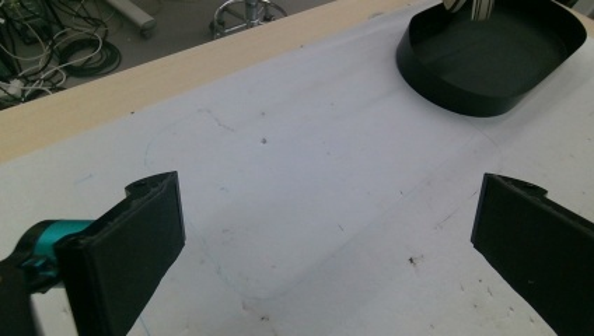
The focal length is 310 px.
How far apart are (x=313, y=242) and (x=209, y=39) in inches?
53.42

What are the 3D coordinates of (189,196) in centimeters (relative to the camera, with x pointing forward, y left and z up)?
(23.5, 8.3, -2.2)

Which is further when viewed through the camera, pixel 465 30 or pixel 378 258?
pixel 465 30

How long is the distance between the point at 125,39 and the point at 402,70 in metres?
1.36

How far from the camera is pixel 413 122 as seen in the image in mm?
309

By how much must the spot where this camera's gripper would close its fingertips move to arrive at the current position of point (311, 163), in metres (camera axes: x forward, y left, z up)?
(0.152, -0.003, 0.012)

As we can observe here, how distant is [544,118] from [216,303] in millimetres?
385

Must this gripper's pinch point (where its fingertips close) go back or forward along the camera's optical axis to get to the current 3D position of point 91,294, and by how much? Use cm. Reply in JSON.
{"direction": "back", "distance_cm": 5.8}

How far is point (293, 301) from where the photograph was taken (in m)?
0.20

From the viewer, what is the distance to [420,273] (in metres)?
0.22

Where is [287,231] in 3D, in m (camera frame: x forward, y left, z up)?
(0.228, 0.007, -0.048)

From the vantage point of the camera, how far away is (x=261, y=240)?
222 mm

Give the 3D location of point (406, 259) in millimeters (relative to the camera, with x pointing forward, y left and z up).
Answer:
(226, -82, -68)

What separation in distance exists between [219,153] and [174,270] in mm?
101

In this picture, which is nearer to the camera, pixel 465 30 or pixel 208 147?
pixel 208 147

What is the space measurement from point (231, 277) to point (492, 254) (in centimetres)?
16.2

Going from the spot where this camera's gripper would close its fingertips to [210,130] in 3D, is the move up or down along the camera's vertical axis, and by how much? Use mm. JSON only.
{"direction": "up", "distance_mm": 41}

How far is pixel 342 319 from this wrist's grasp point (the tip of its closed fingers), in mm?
126

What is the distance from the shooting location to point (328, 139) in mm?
283

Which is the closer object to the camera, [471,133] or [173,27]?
[471,133]

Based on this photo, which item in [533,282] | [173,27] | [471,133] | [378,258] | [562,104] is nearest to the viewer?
[533,282]

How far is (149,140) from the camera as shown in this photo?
259 millimetres

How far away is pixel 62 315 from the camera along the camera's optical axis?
18.1cm

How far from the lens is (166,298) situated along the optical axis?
0.633 ft

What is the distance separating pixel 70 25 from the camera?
1.29 metres

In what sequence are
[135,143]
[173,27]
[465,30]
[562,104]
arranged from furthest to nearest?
[173,27] > [465,30] > [562,104] > [135,143]

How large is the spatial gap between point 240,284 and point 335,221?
84 millimetres
